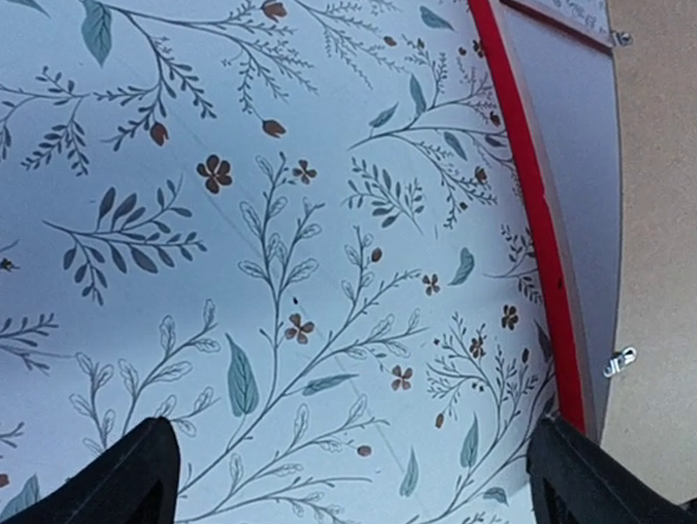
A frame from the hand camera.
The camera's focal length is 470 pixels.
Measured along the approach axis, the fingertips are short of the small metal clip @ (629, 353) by 99 mm.
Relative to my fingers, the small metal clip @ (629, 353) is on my right.
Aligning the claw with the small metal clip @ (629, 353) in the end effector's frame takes 146 mm right and 74 mm down.
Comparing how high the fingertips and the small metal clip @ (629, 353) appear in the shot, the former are lower.
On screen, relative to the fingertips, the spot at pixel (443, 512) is lower.
